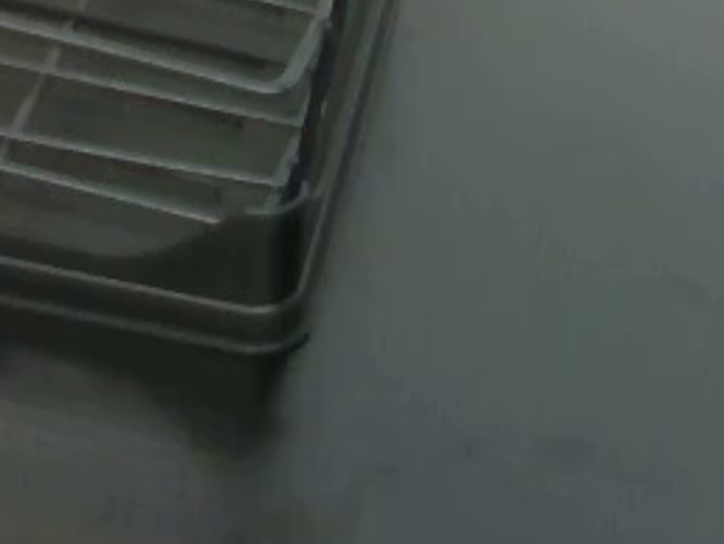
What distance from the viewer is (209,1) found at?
1.688 feet

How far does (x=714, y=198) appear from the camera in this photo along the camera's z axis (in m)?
0.500

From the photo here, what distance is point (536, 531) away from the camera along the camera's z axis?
0.387 meters

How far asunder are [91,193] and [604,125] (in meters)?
0.168

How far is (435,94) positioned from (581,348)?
11.2 cm

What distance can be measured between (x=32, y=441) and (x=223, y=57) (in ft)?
0.495

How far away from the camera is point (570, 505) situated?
0.395 m

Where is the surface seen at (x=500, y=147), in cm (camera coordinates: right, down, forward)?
(4.0, -3.6, 50.0)

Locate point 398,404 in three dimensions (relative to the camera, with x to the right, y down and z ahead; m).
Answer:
(0.009, 0.032, 0.412)

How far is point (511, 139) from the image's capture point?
1.657 feet

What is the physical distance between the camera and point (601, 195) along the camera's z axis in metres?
0.491

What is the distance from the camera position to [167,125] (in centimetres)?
46.5

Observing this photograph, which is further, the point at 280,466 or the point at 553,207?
the point at 553,207

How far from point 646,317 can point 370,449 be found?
0.317ft

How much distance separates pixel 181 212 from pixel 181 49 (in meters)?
0.078

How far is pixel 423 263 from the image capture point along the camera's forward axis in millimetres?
454

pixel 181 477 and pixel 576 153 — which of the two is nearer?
pixel 181 477

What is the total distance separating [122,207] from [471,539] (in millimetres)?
126

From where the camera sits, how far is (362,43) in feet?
1.654

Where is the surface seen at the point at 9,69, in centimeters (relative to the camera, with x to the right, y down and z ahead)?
(-9.4, -5.4, 47.1)
